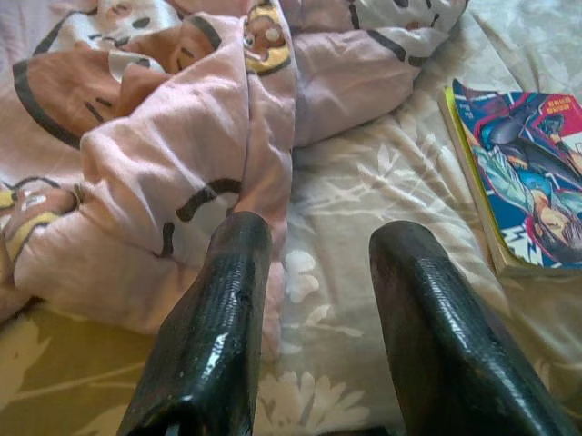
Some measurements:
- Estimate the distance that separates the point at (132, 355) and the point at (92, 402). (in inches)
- The distance separating the point at (132, 355) and the point at (92, 402) is roughly 1.5 in.
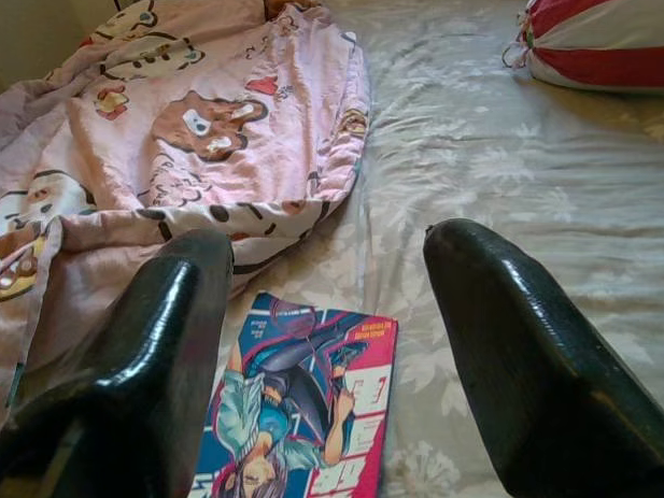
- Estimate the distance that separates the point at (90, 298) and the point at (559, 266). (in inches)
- The distance separating the point at (90, 298) and the point at (559, 266) is roughly 19.1 in.
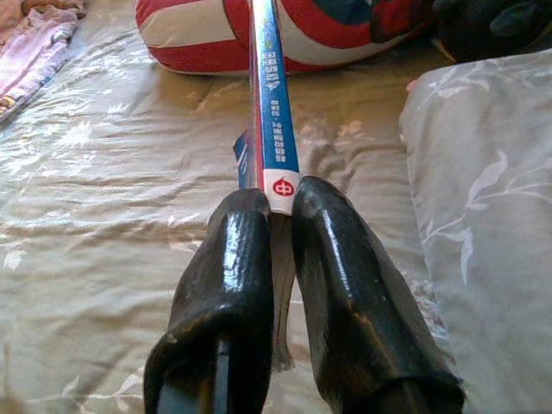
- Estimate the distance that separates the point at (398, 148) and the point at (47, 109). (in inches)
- The distance separating the point at (398, 148) and the point at (47, 109) is roughly 30.6 in.
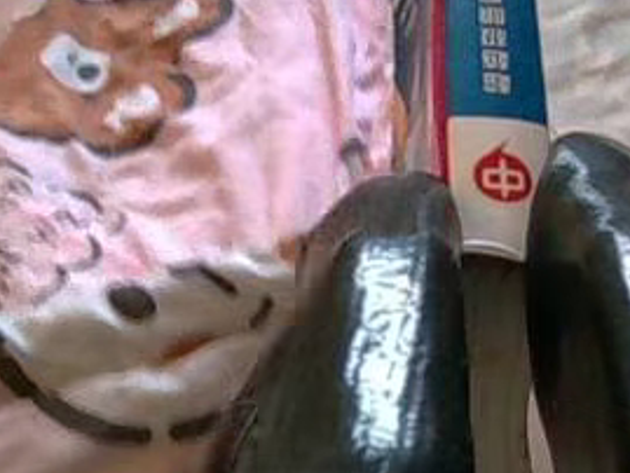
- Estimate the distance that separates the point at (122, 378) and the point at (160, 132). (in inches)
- The distance separating the point at (122, 378) and the point at (160, 132) is roughly 9.3 in.
